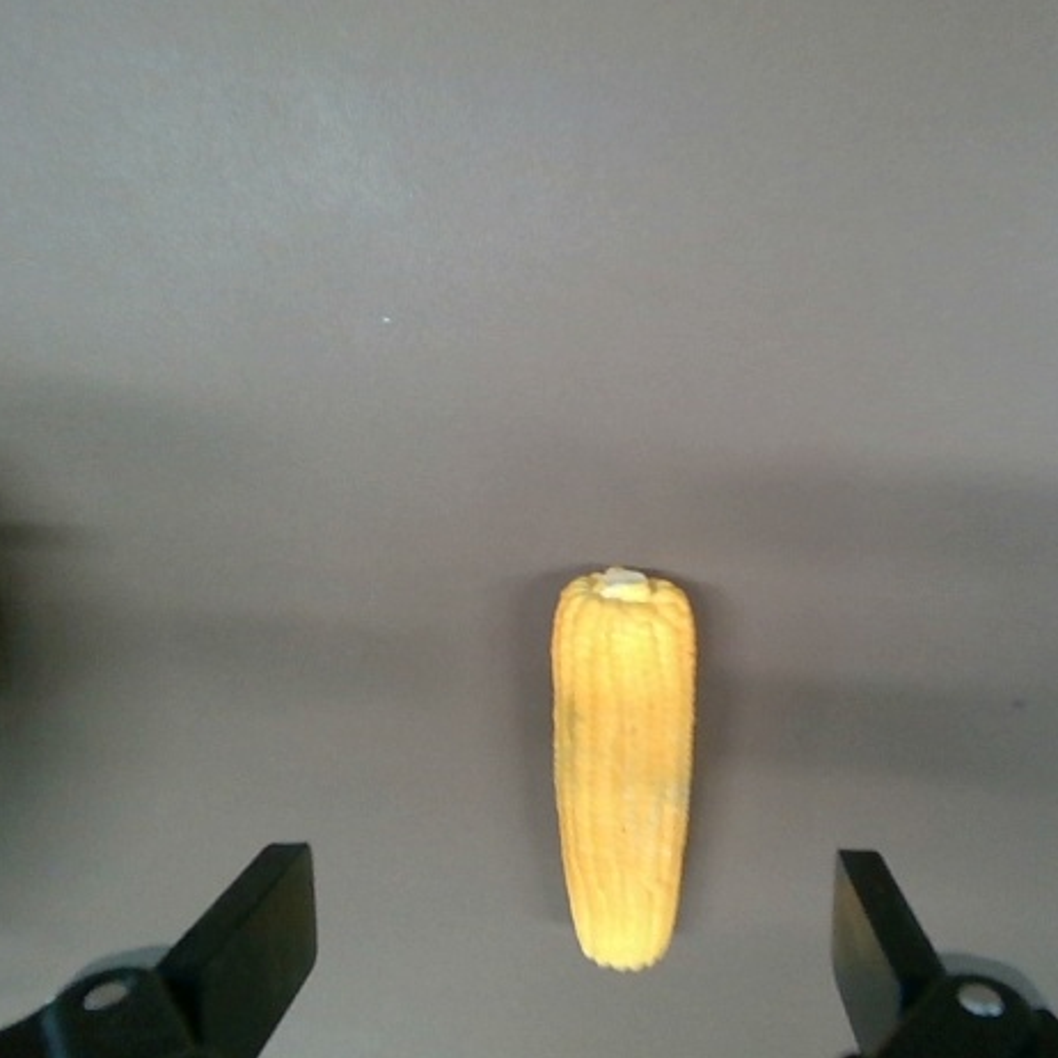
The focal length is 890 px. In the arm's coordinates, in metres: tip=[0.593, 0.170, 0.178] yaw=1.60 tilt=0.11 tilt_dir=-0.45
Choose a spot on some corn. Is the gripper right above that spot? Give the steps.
Corn: at (621, 624)
Spot straight below the gripper: (624, 640)
Error right in the image: about -0.001 m
Error up in the image: about 0.005 m
Image right, in the arm's axes = (cos(yaw), sin(yaw)) = (cos(1.60), sin(1.60)) = (-0.029, 1.000)
Image up, in the arm's axes = (-sin(yaw), cos(yaw)) = (-1.000, -0.029)
Move = error right * image right + error up * image up = -0.001 * (-0.029, 1.000) + 0.005 * (-1.000, -0.029) = (-0.005, -0.001) m
Goal = tip + move = (0.593, 0.170) + (-0.005, -0.001) = (0.588, 0.169) m
Length of the move = sqrt((-0.005)^2 + (-0.001)^2) = 0.005 m
Lined up (within 0.02 m)? 0.005 < 0.02, so yes
